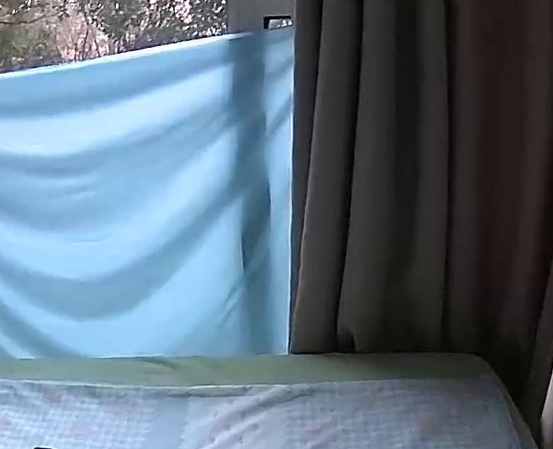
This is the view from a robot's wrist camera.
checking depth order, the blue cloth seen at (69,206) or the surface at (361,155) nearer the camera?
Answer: The surface at (361,155)
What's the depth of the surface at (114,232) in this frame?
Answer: About 1189 millimeters
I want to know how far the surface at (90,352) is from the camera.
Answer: About 1293 millimeters
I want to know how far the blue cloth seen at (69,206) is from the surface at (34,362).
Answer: About 372 millimeters
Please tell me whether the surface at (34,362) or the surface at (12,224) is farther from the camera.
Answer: The surface at (12,224)
